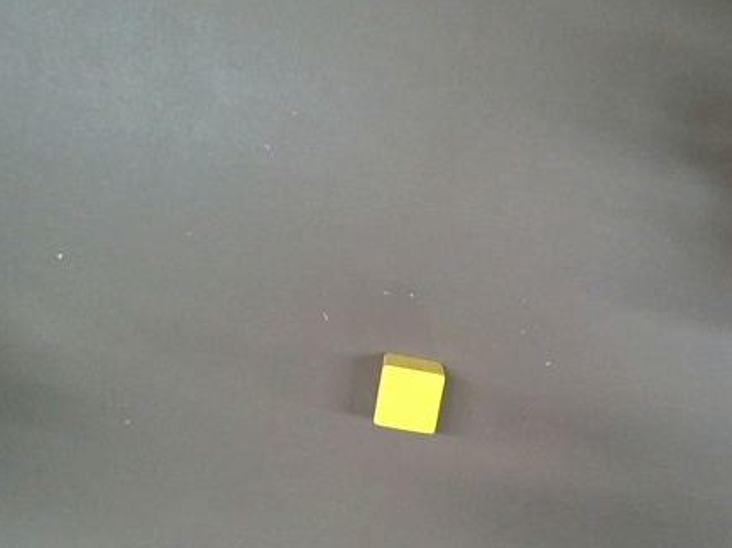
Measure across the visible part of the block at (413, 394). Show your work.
Physical span ≈ 4.8 cm
Edge pixels: (379, 389), (439, 399)
Span in the image = √((439 - 379)² + (399 - 389)²) = 61 px
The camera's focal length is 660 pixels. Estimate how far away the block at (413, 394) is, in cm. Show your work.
Depth = focal length × physical span / span in the image = 660 × 4.8 / 61 = 51.9 cm
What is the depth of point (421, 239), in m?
0.543
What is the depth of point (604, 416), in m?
0.581
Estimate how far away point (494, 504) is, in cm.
59.1
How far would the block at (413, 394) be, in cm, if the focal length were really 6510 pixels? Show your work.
Depth = focal length × physical span / span in the image = 6510 × 4.8 / 61 = 512.3 cm
